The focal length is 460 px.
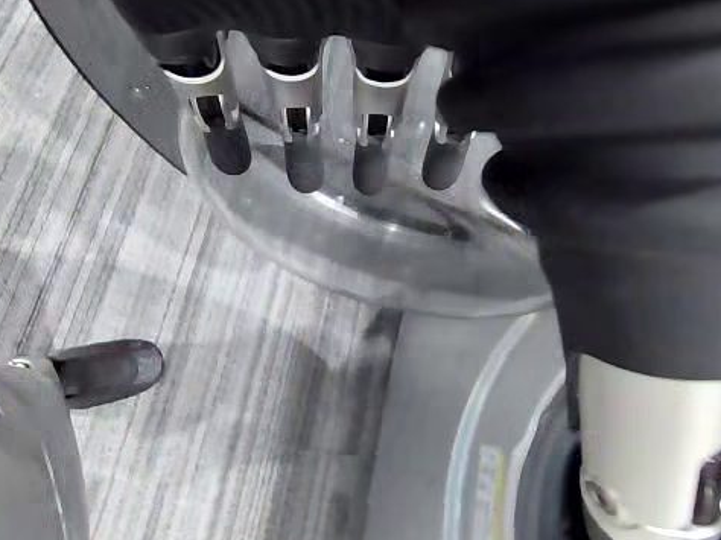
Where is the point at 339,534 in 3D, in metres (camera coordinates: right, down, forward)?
(-0.025, 0.341, 0.611)

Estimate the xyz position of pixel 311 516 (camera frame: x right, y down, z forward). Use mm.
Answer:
(-62, 313, 603)

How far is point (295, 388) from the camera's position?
0.629m

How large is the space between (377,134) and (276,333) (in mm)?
500

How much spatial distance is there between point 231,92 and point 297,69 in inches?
0.83

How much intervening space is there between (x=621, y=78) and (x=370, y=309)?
2.129ft

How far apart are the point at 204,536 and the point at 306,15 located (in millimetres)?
627

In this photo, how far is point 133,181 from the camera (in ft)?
2.007

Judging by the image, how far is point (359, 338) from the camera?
0.675m

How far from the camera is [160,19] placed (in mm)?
76

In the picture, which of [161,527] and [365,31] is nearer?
[365,31]

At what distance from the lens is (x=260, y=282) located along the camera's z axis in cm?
64.1

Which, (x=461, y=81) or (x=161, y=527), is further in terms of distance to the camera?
(x=161, y=527)

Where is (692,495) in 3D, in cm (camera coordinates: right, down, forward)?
(6.9, 4.7, 9.3)

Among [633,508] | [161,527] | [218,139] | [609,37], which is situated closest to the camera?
[609,37]

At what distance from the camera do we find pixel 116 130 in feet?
2.024

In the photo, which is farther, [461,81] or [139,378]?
[139,378]

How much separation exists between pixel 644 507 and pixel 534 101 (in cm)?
10.0

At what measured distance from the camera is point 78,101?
60.9 cm

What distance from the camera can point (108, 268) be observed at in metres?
0.583

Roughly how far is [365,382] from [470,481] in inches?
11.07

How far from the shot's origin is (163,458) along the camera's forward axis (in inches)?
22.18

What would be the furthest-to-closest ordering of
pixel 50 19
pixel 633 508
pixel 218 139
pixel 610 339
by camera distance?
pixel 50 19 → pixel 218 139 → pixel 633 508 → pixel 610 339
